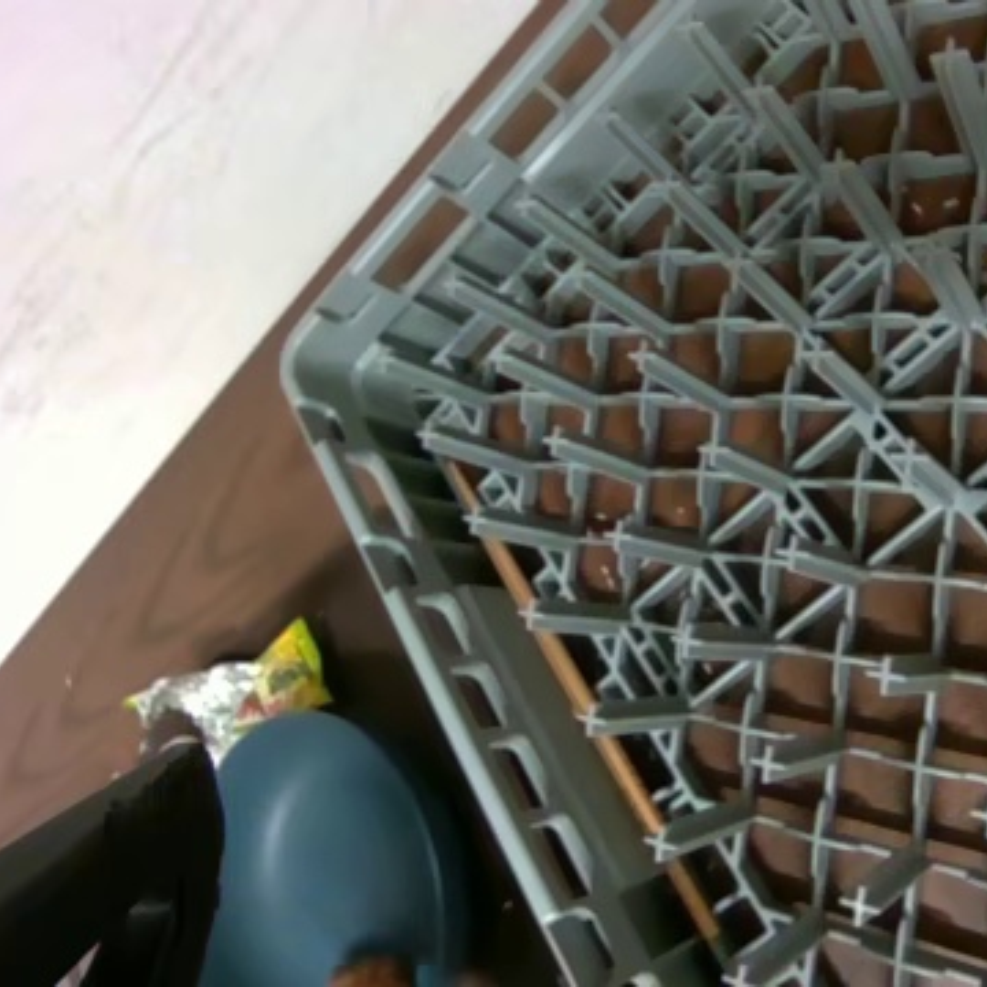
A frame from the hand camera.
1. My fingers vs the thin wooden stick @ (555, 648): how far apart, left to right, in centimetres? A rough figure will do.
Left by 4 cm.
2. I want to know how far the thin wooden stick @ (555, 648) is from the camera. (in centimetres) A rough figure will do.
44 cm.
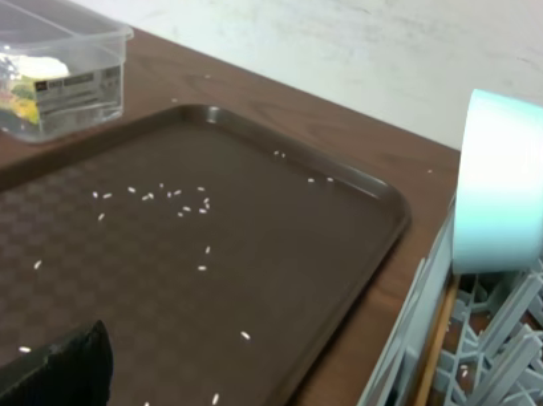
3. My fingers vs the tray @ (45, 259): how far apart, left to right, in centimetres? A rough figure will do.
Left by 20 cm.
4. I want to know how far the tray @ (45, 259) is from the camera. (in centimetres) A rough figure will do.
30 cm.
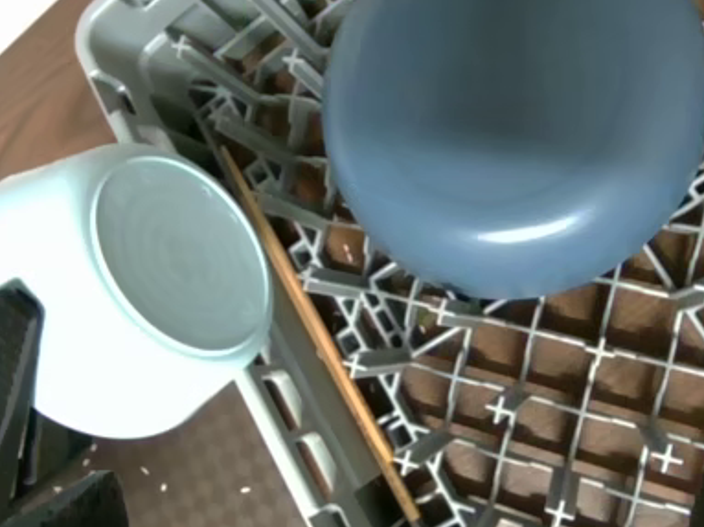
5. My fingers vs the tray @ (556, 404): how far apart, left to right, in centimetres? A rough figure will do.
Right by 8 cm.
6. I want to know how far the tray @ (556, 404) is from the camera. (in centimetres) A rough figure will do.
34 cm.
